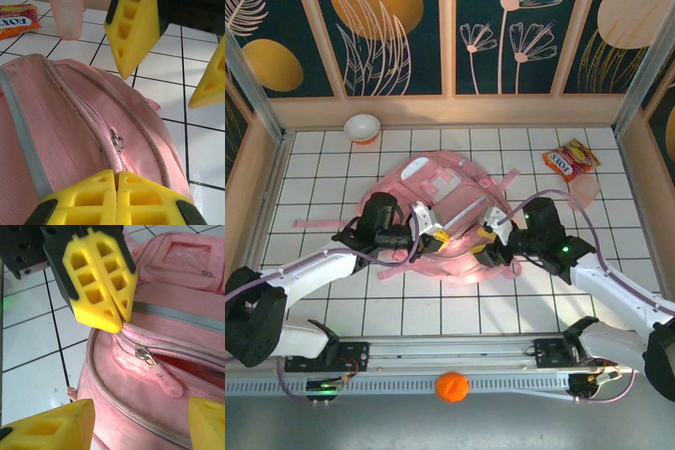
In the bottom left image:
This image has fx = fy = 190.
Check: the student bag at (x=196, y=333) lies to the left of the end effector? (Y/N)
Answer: N
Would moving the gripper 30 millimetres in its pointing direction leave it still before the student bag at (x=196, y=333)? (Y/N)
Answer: Y
